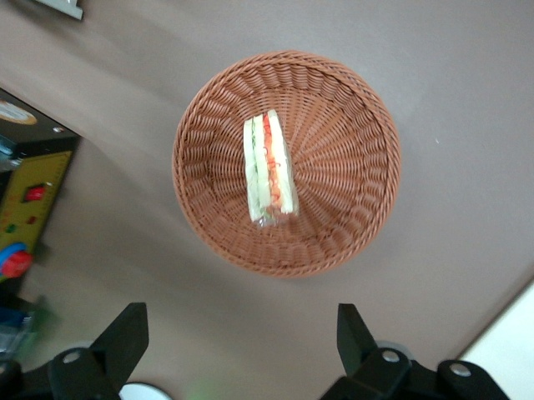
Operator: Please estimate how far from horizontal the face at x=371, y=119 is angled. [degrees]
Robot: 65
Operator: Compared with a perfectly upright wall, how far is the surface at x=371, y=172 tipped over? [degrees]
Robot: 28
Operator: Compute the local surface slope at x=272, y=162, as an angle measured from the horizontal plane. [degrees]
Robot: 42
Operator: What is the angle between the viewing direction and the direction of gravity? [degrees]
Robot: 16
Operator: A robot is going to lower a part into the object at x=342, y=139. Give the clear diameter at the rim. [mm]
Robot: 273
